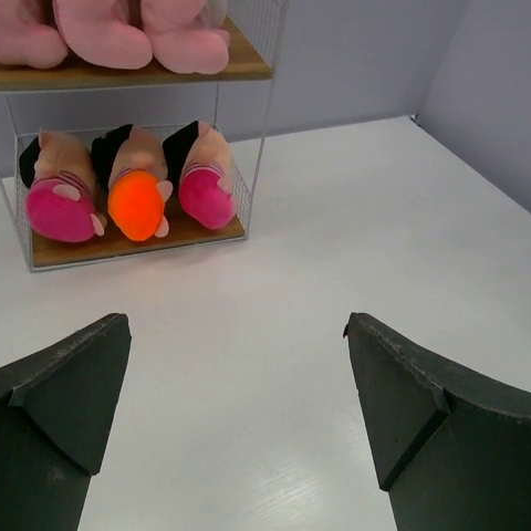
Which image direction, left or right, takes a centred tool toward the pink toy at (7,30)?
Left.

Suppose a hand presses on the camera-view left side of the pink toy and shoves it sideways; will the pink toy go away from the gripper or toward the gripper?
Toward the gripper.

